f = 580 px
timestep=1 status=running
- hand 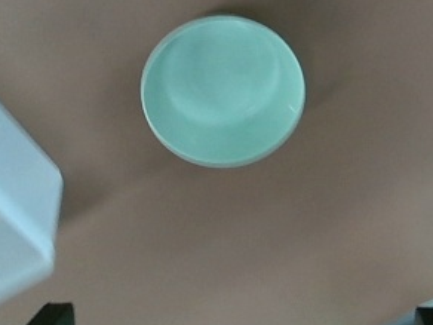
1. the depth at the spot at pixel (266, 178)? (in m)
0.524 m
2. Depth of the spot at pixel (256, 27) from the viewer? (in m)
0.426 m
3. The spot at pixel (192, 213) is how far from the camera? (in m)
0.539 m
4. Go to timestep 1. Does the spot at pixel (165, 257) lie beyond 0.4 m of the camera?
yes
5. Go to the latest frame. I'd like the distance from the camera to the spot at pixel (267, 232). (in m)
0.556 m
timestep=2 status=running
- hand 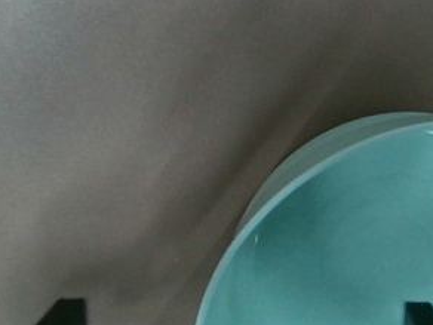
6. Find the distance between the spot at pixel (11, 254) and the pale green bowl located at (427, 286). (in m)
0.131 m
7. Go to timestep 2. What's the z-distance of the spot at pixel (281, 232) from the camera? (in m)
0.180 m
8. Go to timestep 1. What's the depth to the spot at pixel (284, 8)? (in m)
0.440 m
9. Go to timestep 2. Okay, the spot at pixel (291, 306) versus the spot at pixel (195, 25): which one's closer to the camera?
the spot at pixel (195, 25)
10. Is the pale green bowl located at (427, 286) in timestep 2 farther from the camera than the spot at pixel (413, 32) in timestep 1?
no
